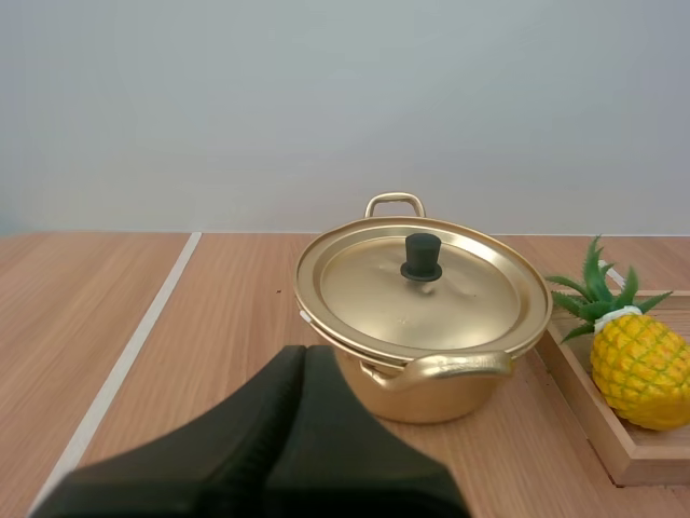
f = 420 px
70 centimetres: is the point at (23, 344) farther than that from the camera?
no
